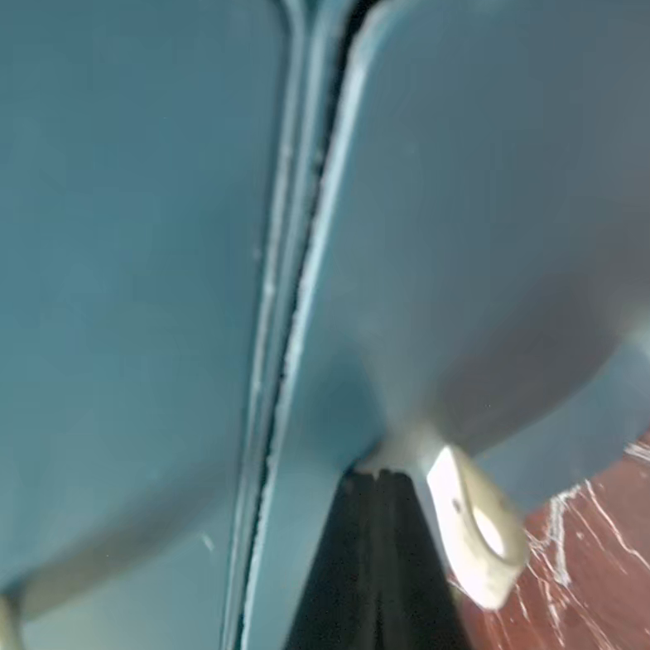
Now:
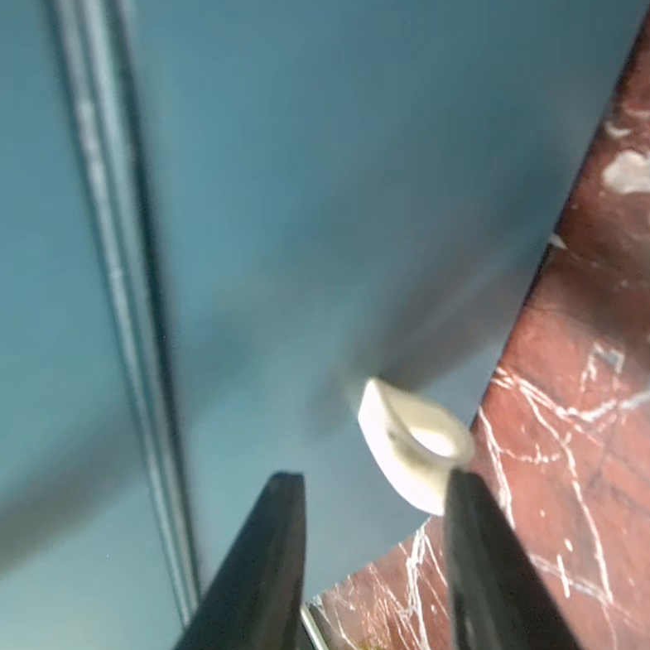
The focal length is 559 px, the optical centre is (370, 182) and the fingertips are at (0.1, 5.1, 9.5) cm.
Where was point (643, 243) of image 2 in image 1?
out of view
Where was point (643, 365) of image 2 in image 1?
out of view
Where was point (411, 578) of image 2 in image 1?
[554, 513]
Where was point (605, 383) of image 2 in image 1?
out of view
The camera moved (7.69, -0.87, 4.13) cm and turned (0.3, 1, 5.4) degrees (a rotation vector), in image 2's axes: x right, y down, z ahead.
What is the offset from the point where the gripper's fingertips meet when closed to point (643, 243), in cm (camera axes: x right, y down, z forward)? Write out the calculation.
Same point in image 1: out of view, so can't triangulate
Depth ≈ 9.5 cm
Right of the camera = (x - centre x) · depth / focal length = (643 - 370) · 9.5 / 559 = 4.6 cm
Down from the camera = (y - centre y) · depth / focal length = (243 - 182) · 9.5 / 559 = 1.0 cm
Offset = (right, down, depth) - fingertips = (4.6, 1.0, 9.5) - (0.1, 5.1, 9.5) = (4.5, -4.1, 0.0) cm
Between the fingers? no
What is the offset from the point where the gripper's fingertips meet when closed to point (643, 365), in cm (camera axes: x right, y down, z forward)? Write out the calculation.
Same point in image 1: out of view, so can't triangulate
Depth ≈ 9.9 cm
Right of the camera ≈ 4.9 cm
Down from the camera ≈ 3.0 cm
Offset = (right, down, depth) - fingertips = (4.9, 3.0, 9.9) - (0.1, 5.1, 9.5) = (4.8, -2.1, 0.4) cm
Between the fingers? maybe
